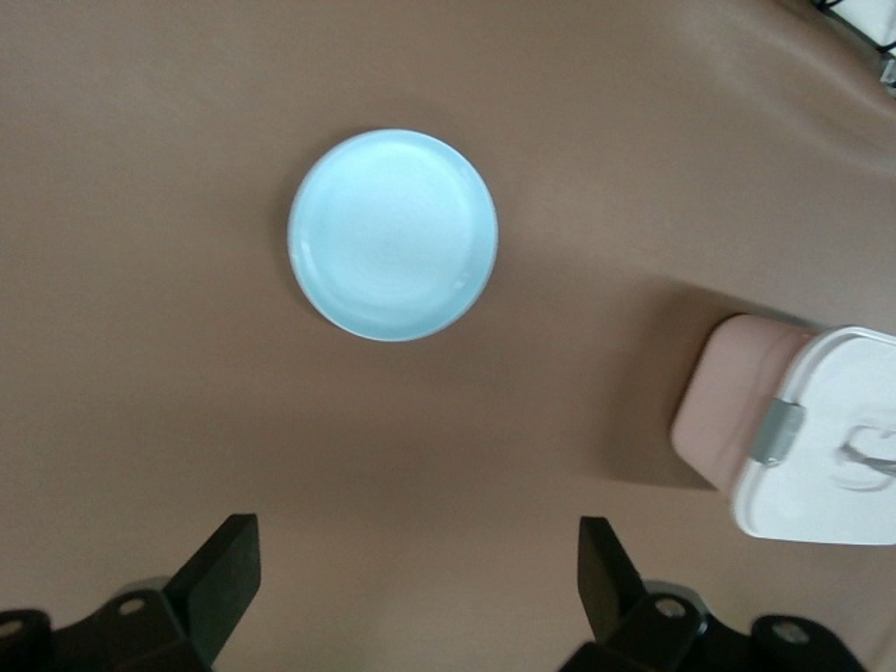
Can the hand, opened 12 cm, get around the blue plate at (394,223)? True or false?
false
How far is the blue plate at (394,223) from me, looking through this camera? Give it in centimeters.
roughly 48.9 cm
